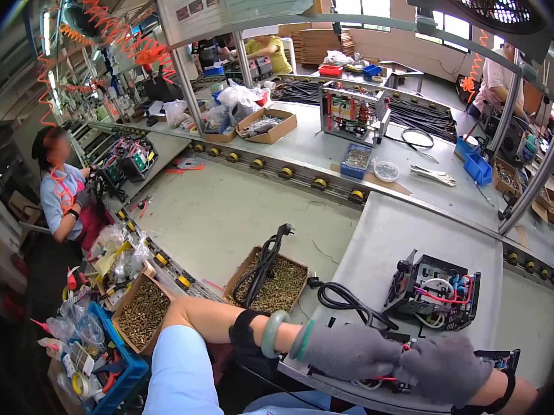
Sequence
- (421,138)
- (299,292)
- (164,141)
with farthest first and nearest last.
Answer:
(164,141) > (421,138) > (299,292)

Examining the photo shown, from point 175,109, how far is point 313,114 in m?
0.945

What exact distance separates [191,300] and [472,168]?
1060mm

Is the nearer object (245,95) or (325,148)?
(325,148)

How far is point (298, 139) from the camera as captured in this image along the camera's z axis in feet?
3.100

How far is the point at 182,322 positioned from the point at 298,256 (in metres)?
0.451

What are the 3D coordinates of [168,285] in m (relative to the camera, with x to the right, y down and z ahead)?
(-0.333, 0.243, 0.563)

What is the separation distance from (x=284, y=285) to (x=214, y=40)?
108.75 inches

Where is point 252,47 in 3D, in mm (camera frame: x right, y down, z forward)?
(-248, -1596, 1661)

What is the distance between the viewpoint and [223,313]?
0.258 metres

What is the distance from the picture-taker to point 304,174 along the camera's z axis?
0.828m

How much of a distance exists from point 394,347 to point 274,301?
403 millimetres

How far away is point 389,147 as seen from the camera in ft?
2.628

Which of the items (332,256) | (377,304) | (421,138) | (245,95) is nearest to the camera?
(377,304)

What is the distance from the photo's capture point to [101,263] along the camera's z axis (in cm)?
57.1

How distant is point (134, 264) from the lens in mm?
546

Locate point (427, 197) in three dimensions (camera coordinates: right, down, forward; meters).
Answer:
(0.526, -0.030, 0.609)

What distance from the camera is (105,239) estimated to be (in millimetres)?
670

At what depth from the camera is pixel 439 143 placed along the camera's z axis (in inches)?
30.71

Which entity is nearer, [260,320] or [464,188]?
[260,320]

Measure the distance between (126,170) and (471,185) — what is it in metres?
1.665

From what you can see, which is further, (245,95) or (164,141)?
(164,141)

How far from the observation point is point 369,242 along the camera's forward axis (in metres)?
0.574
